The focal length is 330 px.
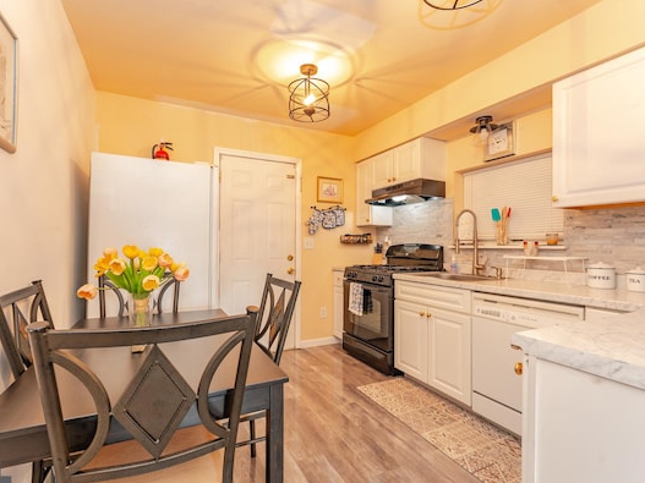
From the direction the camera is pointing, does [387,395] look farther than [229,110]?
No

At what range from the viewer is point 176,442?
1150mm

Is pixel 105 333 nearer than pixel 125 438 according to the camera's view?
Yes

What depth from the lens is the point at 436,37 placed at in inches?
84.2

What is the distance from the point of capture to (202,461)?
106cm

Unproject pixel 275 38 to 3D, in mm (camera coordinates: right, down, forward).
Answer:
(-310, -1350, 2169)

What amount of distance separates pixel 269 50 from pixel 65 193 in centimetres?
164

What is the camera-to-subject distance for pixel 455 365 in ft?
7.50

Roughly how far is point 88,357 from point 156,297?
3.71 ft

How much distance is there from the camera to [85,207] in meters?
2.57

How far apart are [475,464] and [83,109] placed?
344 cm

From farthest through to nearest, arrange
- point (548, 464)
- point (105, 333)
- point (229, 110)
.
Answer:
point (229, 110)
point (548, 464)
point (105, 333)

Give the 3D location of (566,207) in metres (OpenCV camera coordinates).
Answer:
(1.46, -0.21, 1.98)

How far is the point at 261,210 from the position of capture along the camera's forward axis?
11.5 ft

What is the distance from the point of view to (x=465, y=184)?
317 centimetres

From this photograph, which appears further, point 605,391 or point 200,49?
point 200,49

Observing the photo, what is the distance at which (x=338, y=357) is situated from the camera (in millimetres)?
3358

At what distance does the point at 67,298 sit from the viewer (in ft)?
6.89

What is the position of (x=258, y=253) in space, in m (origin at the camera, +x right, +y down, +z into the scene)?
(-0.68, 0.13, 3.48)

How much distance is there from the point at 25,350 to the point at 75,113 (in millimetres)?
1691

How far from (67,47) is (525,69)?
290 cm

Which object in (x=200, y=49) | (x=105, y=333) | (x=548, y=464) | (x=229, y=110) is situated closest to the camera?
(x=105, y=333)

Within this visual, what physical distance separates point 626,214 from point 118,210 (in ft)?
10.8
